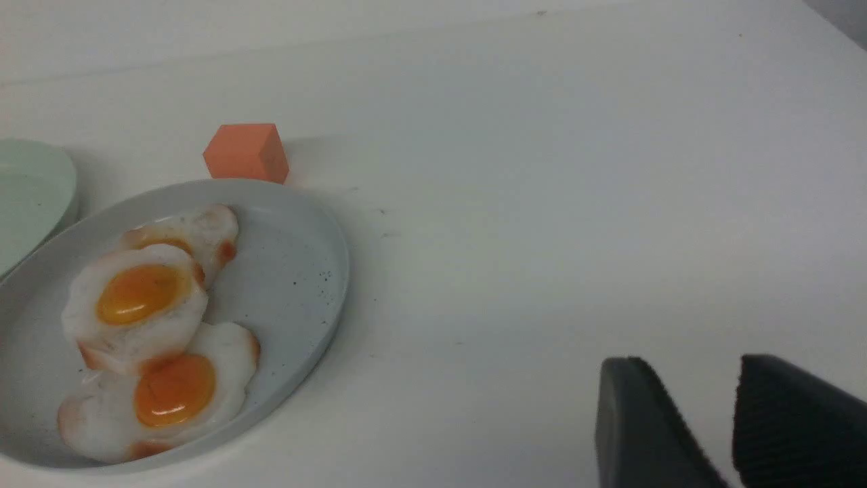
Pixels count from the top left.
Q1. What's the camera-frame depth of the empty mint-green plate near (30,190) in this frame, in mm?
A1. 411mm

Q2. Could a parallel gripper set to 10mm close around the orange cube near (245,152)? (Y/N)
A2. N

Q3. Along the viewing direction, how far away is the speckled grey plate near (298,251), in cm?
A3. 34.7cm

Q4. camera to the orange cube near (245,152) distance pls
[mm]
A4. 366mm

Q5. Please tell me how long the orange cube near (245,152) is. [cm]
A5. 4.9cm

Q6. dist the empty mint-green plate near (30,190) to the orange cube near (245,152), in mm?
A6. 165mm

